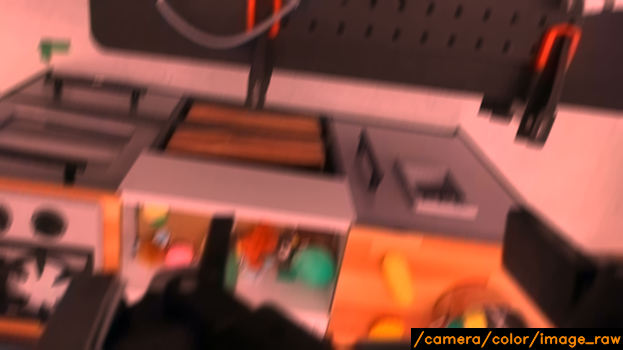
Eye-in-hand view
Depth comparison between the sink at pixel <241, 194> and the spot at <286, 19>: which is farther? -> sink at pixel <241, 194>
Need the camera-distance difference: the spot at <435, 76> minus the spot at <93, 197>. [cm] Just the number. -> -25
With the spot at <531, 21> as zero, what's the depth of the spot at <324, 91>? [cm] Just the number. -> 79
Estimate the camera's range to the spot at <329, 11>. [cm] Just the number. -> 47
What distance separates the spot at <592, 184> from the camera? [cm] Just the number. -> 136
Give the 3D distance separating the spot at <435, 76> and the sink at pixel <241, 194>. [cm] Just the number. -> 38
